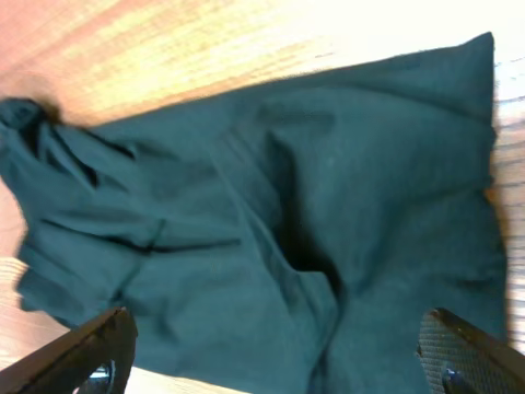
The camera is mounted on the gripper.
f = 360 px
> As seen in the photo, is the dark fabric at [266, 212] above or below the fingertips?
Above.
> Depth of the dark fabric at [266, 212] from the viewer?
Around 22.6cm.
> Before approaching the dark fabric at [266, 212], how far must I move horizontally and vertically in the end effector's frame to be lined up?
0.7cm to the left, 3.2cm down.
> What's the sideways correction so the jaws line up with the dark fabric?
0.7cm to the left.
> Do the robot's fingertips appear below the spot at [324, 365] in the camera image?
No.
